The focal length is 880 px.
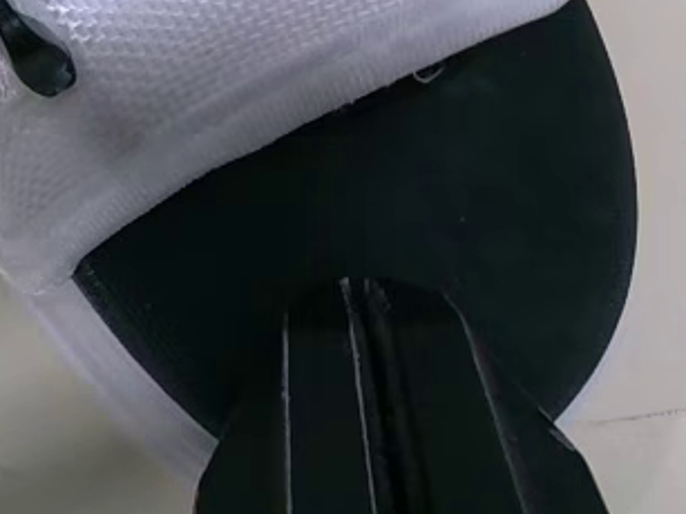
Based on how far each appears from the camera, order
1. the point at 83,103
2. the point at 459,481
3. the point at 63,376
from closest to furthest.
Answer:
the point at 459,481, the point at 83,103, the point at 63,376

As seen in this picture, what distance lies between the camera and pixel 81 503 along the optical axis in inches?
3.89

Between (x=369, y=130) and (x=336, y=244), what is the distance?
0.048 feet

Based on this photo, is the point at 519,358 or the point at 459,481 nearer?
the point at 459,481

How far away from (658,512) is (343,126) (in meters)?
0.062

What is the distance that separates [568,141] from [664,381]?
0.113 ft

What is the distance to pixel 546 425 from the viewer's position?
0.072 meters

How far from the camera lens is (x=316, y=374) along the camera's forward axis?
74mm

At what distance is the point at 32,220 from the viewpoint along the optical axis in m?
0.091

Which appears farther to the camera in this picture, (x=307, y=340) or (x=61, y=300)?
(x=61, y=300)

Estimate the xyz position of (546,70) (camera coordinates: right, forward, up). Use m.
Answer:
(0.026, 0.116, 0.025)

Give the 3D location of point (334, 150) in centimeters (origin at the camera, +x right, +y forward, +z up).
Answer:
(-0.1, 10.4, 1.3)

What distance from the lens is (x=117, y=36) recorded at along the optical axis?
0.269ft

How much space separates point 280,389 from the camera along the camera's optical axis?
7.3cm

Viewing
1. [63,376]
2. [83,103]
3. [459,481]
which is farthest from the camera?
[63,376]

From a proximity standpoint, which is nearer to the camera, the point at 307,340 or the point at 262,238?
the point at 307,340

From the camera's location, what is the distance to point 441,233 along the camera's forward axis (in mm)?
106

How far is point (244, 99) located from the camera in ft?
0.277

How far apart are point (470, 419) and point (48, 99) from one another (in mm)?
51

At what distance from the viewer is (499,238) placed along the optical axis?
109 millimetres

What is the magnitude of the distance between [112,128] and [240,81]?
0.045ft

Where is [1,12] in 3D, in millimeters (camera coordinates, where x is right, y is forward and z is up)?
(-33, 81, 23)
